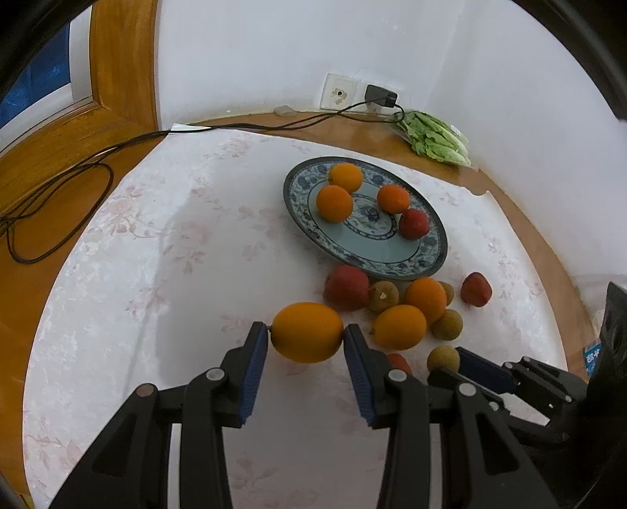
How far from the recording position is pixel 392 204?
0.225 metres

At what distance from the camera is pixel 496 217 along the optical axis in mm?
329

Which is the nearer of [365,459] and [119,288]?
[365,459]

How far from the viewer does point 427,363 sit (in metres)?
0.140

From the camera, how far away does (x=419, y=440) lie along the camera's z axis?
0.047 meters

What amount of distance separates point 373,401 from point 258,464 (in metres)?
0.086

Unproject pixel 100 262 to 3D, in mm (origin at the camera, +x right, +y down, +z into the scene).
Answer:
(-167, -4, 146)

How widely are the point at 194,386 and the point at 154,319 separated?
3.58 inches

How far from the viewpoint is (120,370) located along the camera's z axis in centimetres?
10.9

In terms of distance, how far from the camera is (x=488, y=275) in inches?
9.12

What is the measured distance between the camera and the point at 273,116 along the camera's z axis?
1.255 feet

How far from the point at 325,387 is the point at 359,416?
0.030 metres

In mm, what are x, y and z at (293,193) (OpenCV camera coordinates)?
(-10, -69, 216)

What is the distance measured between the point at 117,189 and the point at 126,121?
0.153 metres

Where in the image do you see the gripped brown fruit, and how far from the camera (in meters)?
[443, 358], 0.129 meters

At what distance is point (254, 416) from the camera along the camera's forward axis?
116mm

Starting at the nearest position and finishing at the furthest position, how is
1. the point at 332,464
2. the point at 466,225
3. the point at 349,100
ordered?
the point at 332,464 → the point at 466,225 → the point at 349,100

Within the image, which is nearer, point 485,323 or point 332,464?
point 332,464
